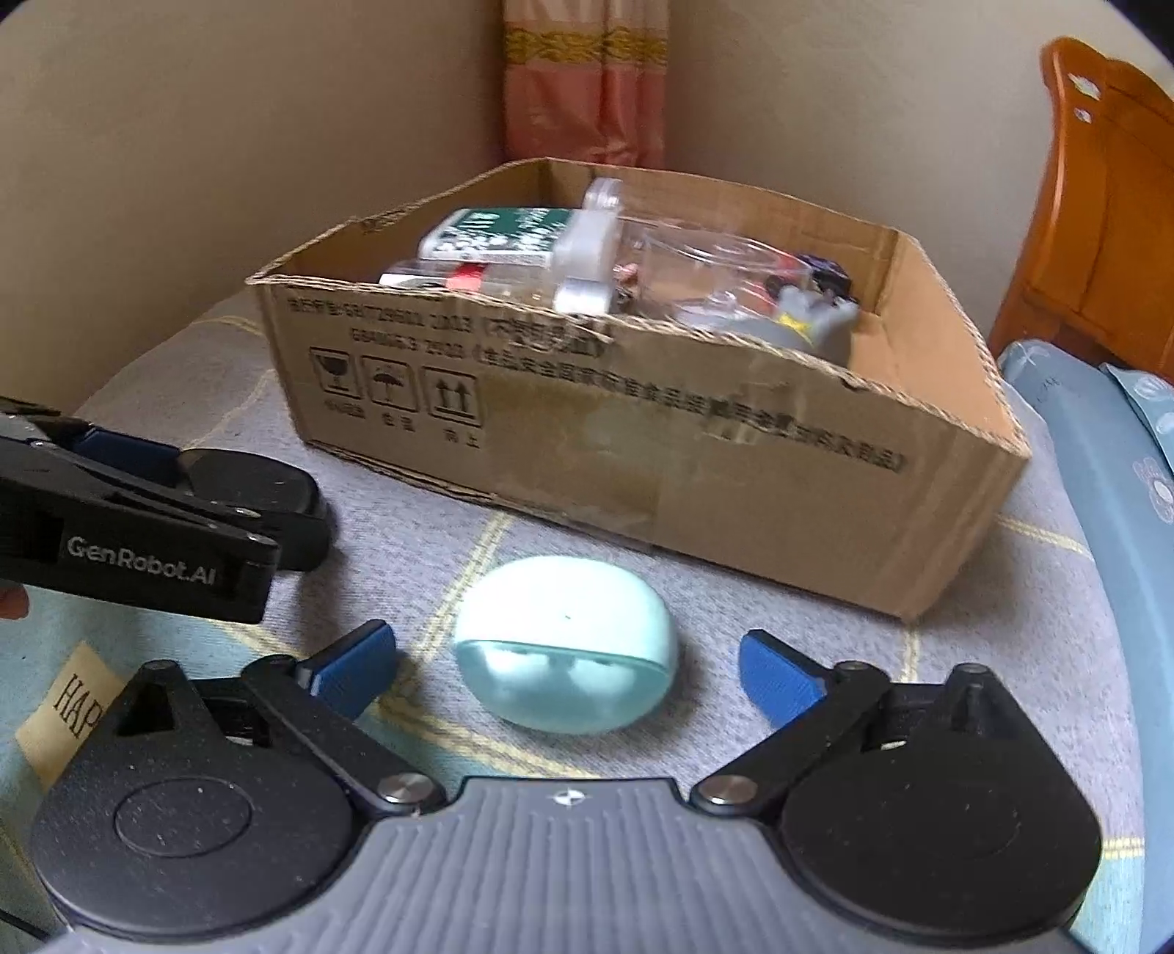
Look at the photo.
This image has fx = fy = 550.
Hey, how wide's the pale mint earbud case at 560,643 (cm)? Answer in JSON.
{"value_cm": 5.7}
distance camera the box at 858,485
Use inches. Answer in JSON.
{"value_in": 5.0}
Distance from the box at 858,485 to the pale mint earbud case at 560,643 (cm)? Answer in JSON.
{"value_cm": 8.5}
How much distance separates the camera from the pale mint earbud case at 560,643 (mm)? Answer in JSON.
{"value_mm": 130}
